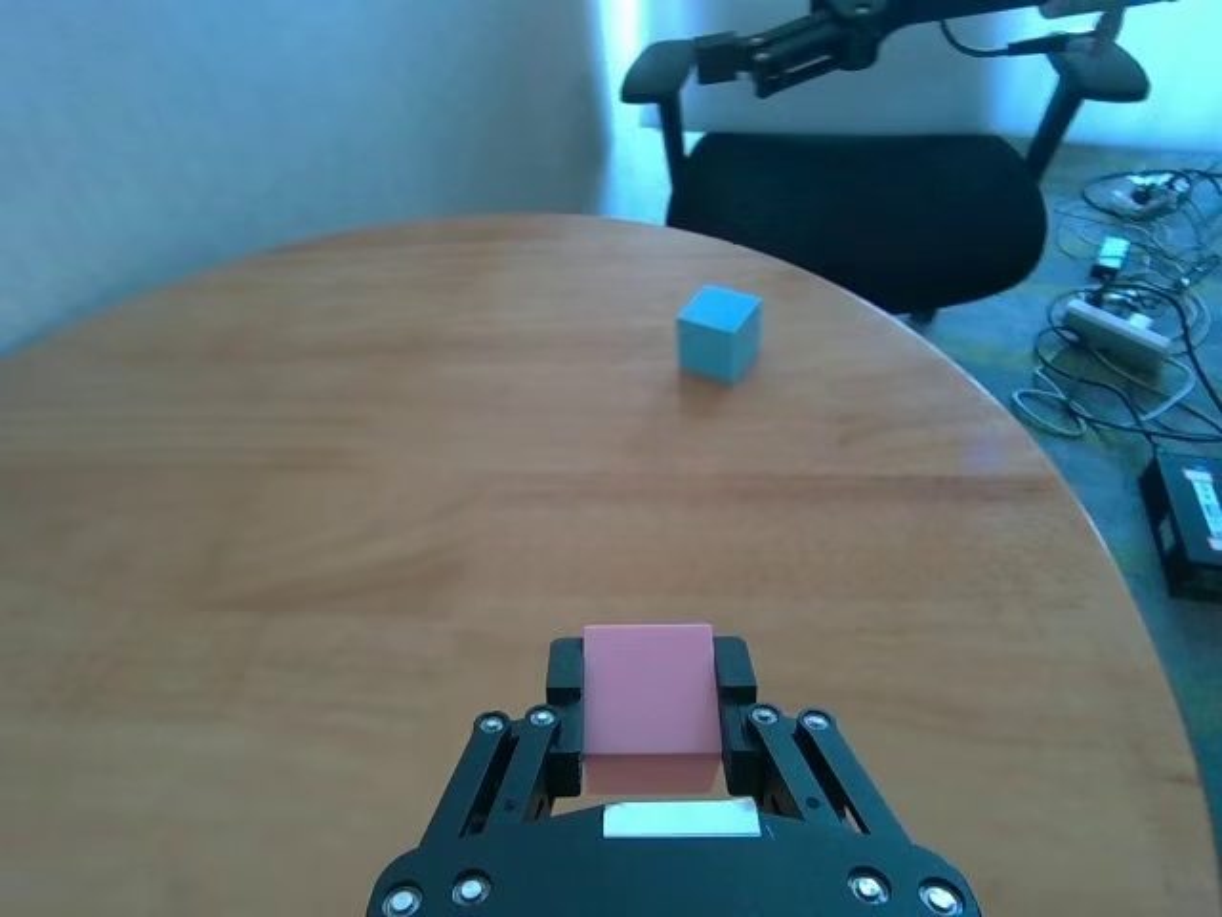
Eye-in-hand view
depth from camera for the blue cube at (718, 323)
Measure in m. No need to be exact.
About 0.34 m.

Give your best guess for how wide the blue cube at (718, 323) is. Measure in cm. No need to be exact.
About 4 cm.

